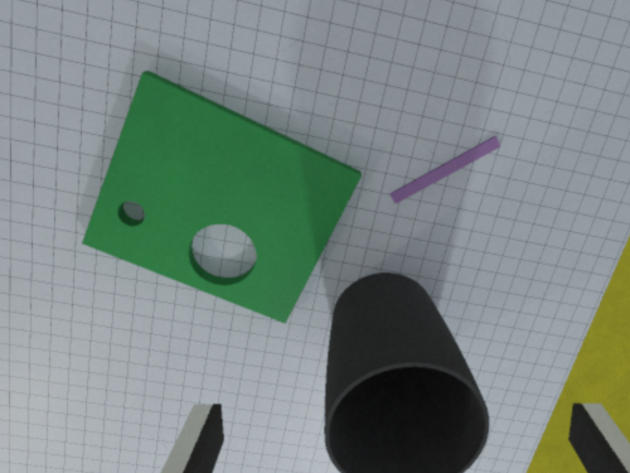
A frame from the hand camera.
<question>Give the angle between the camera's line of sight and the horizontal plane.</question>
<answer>around 68°</answer>
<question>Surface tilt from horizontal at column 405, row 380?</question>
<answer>around 85°</answer>
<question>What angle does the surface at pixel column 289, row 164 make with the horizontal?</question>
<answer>around 0°</answer>
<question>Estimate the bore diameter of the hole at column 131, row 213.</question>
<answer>around 0.7 inches</answer>
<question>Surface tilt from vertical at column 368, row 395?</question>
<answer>around 4°</answer>
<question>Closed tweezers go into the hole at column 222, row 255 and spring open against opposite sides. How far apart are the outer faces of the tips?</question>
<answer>around 1.9 inches</answer>
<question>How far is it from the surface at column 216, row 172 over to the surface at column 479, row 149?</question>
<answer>around 7.4 inches</answer>
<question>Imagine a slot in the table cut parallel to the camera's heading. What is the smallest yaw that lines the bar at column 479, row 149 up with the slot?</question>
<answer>around 58°</answer>
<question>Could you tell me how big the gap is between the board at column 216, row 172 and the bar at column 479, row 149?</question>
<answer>around 1.1 inches</answer>
